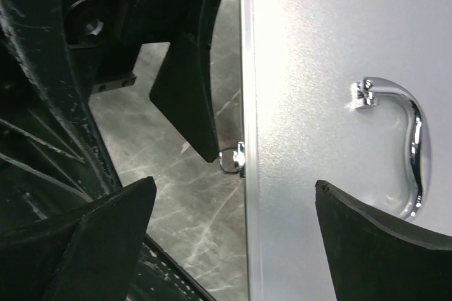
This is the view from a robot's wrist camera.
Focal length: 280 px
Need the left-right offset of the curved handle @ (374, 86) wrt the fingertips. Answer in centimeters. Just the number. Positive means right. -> 8.7
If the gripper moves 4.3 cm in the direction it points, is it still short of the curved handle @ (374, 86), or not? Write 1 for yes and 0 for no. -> 1
